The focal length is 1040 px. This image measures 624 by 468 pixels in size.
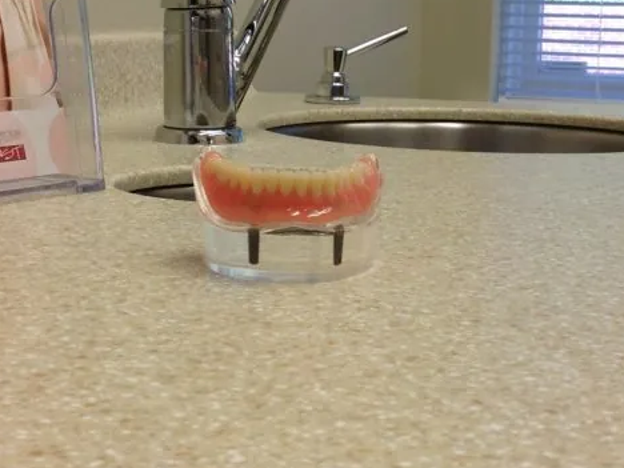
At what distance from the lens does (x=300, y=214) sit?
1.54 ft

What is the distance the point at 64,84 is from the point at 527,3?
1.88m

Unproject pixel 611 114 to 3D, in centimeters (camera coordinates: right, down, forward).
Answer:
(36, -15, 126)

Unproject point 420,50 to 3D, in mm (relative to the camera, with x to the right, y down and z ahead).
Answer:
(245, -415, 2316)

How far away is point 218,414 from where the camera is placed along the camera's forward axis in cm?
31

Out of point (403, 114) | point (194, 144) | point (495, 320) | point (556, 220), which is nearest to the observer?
point (495, 320)

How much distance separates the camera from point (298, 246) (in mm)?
472

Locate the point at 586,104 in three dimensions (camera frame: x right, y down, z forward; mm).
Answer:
(362, -172, 1366)

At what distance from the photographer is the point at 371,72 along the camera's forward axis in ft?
6.47

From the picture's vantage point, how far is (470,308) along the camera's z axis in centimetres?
42

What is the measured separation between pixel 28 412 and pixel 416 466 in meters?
0.12

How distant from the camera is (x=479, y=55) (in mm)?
2290

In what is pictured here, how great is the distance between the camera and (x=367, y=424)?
30 centimetres

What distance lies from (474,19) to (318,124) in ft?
3.74

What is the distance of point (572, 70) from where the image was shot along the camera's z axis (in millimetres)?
2429

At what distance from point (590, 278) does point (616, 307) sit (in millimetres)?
48

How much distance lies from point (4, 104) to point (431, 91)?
5.71 ft

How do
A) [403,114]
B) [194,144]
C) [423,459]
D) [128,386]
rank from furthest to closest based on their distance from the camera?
1. [403,114]
2. [194,144]
3. [128,386]
4. [423,459]

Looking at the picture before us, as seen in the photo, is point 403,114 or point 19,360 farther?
point 403,114

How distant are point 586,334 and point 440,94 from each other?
1971mm

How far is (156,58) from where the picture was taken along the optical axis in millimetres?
1130

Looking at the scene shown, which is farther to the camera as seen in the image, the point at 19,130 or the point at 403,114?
the point at 403,114

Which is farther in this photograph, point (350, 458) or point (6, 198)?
point (6, 198)
